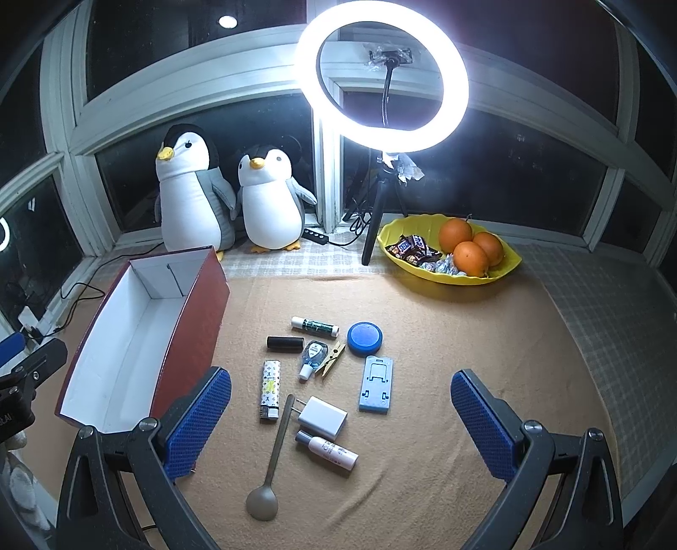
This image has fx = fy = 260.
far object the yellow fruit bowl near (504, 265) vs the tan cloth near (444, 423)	The yellow fruit bowl.
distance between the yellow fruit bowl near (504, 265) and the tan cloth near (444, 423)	36 cm.
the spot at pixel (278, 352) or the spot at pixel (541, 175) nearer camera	The spot at pixel (278, 352).
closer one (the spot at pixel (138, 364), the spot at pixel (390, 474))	The spot at pixel (390, 474).
